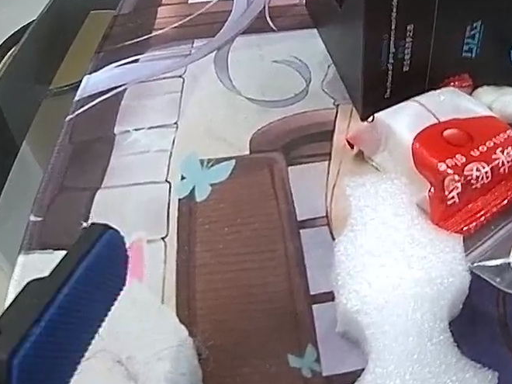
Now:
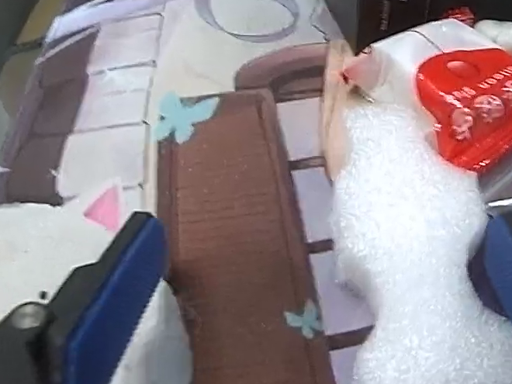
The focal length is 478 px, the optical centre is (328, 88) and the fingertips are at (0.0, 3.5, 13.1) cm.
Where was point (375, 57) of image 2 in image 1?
[376, 127]
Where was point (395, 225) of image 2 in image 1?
[385, 283]
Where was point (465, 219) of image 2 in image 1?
[448, 277]
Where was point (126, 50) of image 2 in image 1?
[151, 111]
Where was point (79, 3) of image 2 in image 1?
[106, 63]
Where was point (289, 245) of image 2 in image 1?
[294, 296]
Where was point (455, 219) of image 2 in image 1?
[440, 278]
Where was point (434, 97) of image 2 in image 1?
[428, 164]
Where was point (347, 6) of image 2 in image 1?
[354, 75]
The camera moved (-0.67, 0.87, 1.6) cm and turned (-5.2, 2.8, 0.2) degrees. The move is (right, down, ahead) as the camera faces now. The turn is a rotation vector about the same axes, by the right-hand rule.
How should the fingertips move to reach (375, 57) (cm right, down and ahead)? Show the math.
In image 1: (376, 127)
Lens distortion: small
Without the rotation = (376, 127) rotated by (5.2, -2.8, -0.2) degrees = (352, 83)
Shift in y = 83 - 57 = 26 px
Pixels from centre = 83 - 88 = -5 px
Depth = (focal length × move down - pixels from centre × move ahead) / shift = (478 × 0.87 - (-5) × 1.6) / 26 = (415.86 - (-8)) / 26 = 423.86 / 26 = 16.3 cm
Right of the camera = (x - centre x) × depth / focal length = (375 - 328) × 16.3 / 478 = 1.6 cm
Down from the camera = (y - centre y) × depth / focal length = (57 - 88) × 16.3 / 478 = -1.1 cm
From the fingertips = (right, down, depth) - fingertips = (1.6, -1.1, 16.3) - (0.0, 3.5, 13.1) = (1.6, -4.6, 3.2) cm
Would the fingertips close on that exact spot? no
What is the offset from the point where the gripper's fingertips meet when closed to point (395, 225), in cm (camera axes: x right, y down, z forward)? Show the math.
In image 1: (385, 283)
Lens distortion: large, but it mostly cancels out here
Without the rotation = (385, 283) rotated by (5.2, -2.8, -0.2) degrees = (361, 233)
Shift in x = 361 - 395 = -34 px
Pixels from centre = 361 - 328 = 33 px
Depth = (focal length × move right - pixels from centre × move ahead) / shift = (478 × (-0.67) - 33 × 1.6) / (-34) = (-320.26 - 52.8) / (-34) = -373.06 / (-34) = 11.0 cm
Right of the camera ≈ 1.6 cm
Down from the camera ≈ 3.3 cm
From the fingertips = (right, down, depth) - fingertips = (1.6, 3.3, 11.0) - (0.0, 3.5, 13.1) = (1.6, -0.2, -2.1) cm
Would the fingertips close on that exact spot? yes
